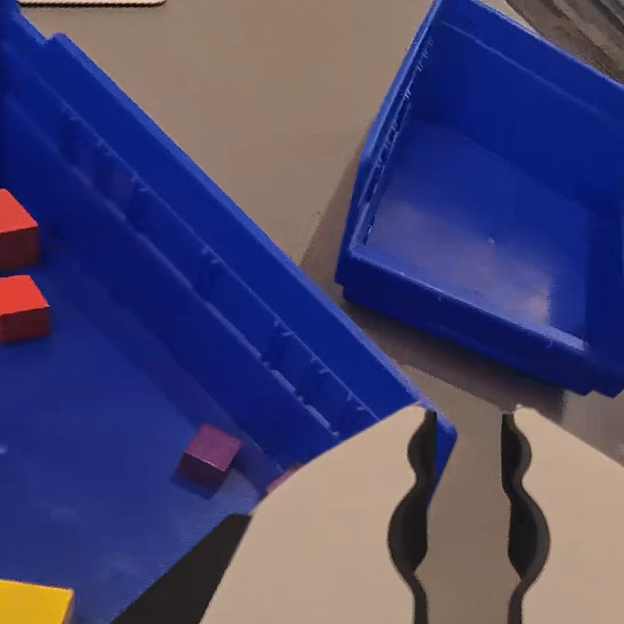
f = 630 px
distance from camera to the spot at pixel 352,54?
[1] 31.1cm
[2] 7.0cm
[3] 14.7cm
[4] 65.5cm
[4] 65.5cm
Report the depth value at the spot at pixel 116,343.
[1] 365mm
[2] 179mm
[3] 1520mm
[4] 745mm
[1] 365mm
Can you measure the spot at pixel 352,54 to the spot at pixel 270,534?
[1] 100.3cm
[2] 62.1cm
[2] 62.1cm
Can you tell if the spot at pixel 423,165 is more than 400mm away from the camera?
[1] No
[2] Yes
[2] Yes
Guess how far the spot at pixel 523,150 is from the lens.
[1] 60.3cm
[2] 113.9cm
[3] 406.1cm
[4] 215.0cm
[1] 60.3cm
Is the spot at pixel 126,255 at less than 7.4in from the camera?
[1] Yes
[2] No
[2] No
